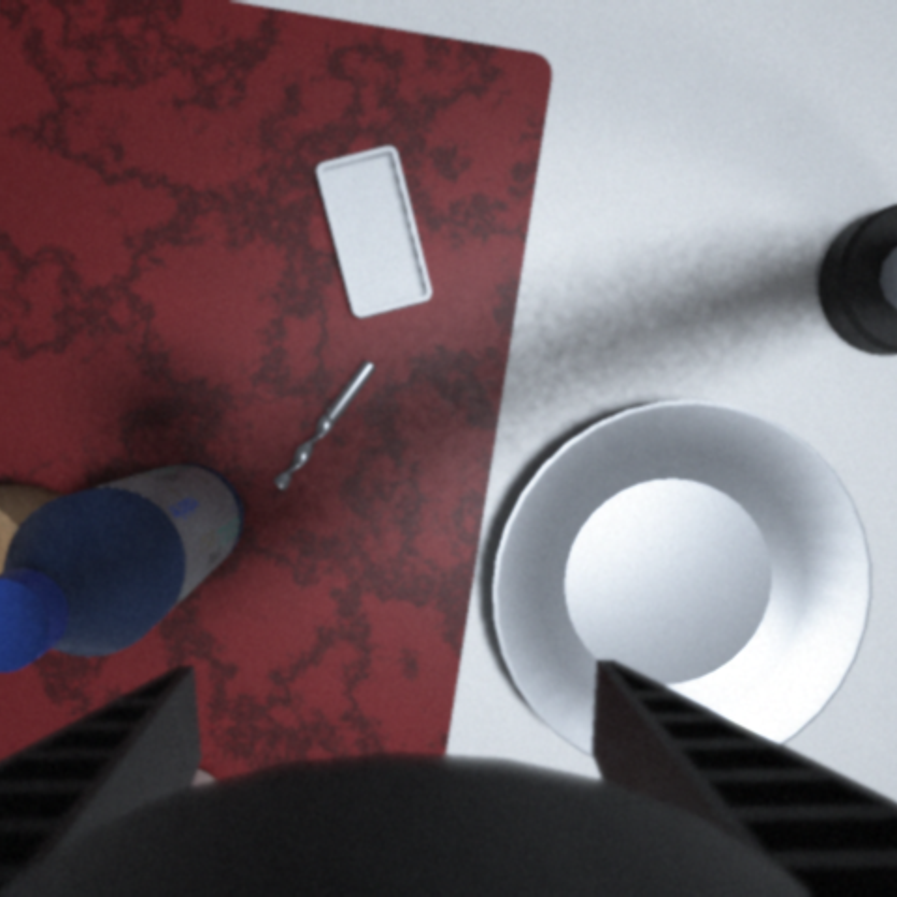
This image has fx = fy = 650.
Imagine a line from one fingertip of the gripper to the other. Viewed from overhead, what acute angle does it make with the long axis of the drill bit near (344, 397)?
approx. 52°

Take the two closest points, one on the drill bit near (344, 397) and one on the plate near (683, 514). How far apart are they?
approx. 11 cm

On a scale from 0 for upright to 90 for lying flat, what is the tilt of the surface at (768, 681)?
approx. 64°

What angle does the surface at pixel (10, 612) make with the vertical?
approx. 90°

